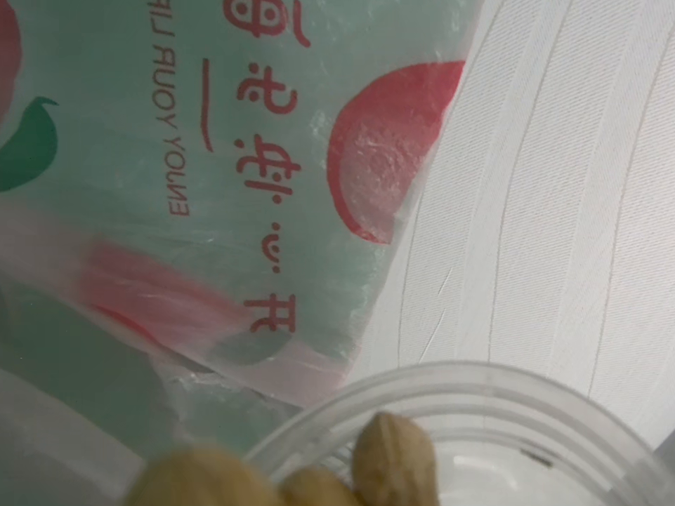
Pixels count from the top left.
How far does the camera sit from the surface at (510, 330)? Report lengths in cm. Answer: The depth is 45.9 centimeters.
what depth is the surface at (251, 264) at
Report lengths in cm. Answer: 16.8 centimeters.
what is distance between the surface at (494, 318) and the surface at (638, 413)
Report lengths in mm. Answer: About 170 millimeters apart.
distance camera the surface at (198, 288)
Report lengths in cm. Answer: 16.7 centimeters from the camera.
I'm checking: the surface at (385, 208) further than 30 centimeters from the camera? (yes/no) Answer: no
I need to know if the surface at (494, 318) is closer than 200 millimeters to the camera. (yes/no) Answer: no
